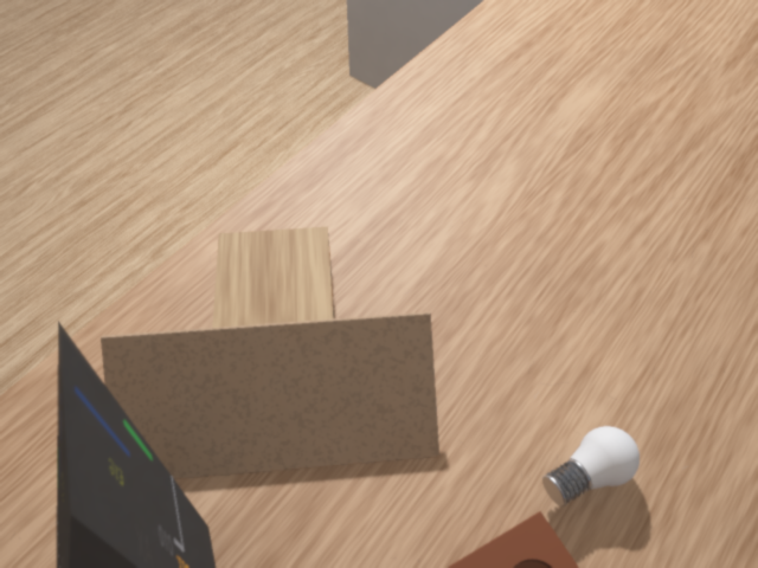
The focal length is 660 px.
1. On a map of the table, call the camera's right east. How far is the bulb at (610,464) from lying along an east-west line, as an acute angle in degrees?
30
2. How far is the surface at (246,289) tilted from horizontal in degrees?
0
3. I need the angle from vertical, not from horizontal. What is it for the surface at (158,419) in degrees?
51
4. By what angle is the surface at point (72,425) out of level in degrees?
90
